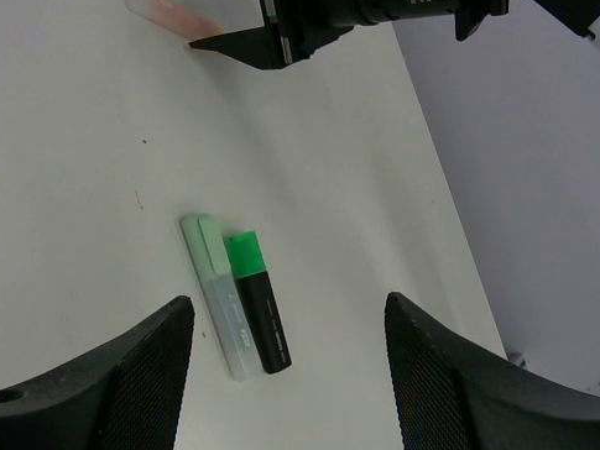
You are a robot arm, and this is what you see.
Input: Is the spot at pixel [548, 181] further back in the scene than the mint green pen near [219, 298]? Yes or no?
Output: Yes.
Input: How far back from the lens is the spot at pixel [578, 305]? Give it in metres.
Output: 0.748 metres.
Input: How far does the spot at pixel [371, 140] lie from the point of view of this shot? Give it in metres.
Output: 0.610 metres.
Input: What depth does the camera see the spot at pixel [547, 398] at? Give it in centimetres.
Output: 7.2 centimetres.
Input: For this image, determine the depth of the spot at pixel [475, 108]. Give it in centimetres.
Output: 81.0 centimetres.
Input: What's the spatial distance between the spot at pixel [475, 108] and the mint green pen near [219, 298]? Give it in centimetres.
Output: 64.1 centimetres.
